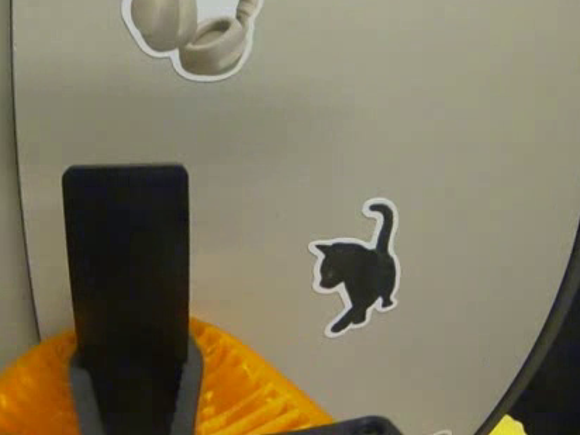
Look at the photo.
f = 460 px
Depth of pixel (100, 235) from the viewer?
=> 10.8 centimeters
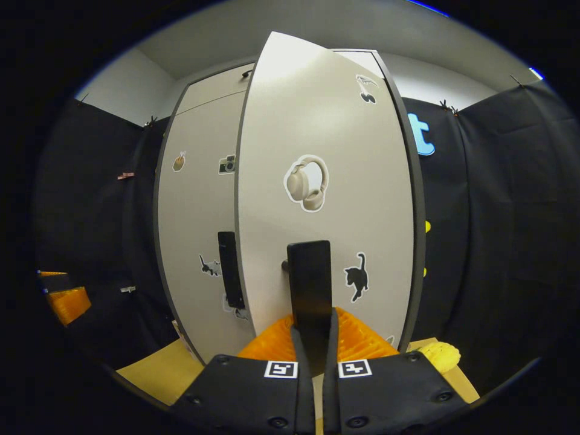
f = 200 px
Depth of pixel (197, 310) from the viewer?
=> 23.5 centimeters
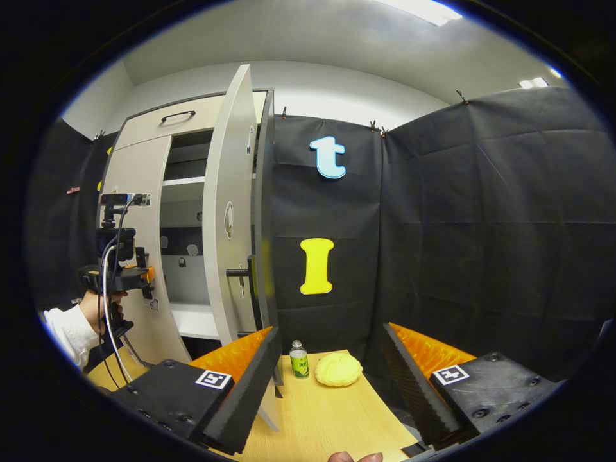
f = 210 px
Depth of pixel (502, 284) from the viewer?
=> 46.9 centimeters
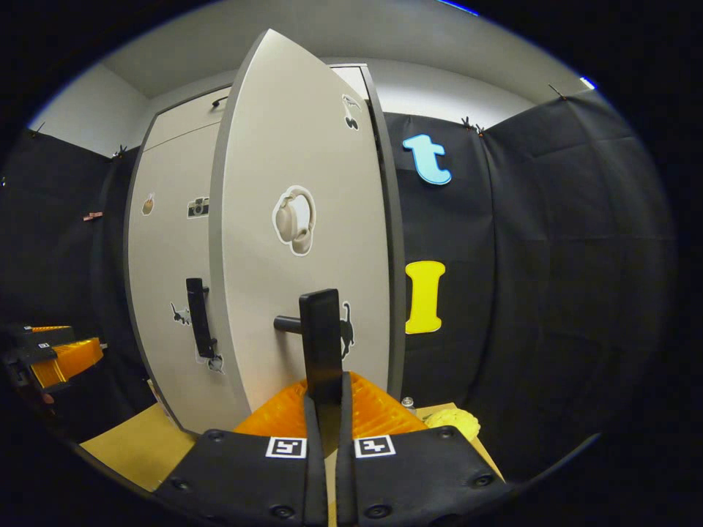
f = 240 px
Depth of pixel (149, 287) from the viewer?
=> 19.3 centimeters
